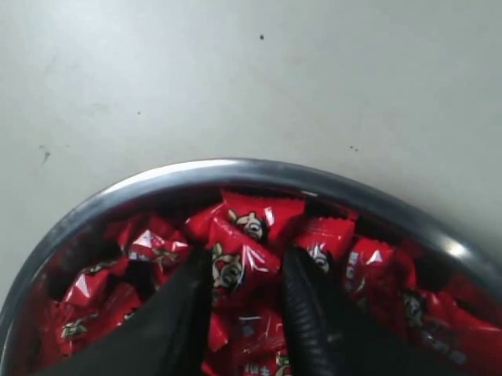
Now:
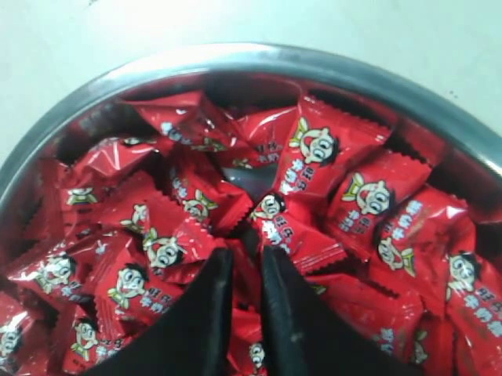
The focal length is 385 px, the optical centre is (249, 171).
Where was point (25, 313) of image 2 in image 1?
out of view
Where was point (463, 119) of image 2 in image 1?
[345, 182]
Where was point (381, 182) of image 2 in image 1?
[316, 248]
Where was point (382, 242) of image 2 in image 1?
hidden
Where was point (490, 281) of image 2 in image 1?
[438, 312]
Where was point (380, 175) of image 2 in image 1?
[313, 240]
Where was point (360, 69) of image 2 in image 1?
[254, 163]
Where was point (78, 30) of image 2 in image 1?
[46, 179]
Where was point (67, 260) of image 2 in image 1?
out of view
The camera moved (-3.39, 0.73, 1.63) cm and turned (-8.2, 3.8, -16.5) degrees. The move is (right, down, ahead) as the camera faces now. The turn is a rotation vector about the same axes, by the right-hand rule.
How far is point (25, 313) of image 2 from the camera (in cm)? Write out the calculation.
Same point in image 1: out of view, so can't triangulate
Estimated depth: about 15.0 cm
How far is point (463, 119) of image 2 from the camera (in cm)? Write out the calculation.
Same point in image 1: (345, 182)
Lens distortion: small
Corrected for the turn = (345, 182) rotated by (8.2, -3.8, 16.5) degrees = (320, 151)
Shift in x = 320 - 463 = -143 px
Pixels from centre = 320 - 249 = 71 px
Depth = (focal length * move right - pixels from centre * move ahead) / shift = (385 * (-3.39) - 71 * 1.63) / (-143) = (-1305.15 - 115.73) / (-143) = -1420.88 / (-143) = 9.9 cm
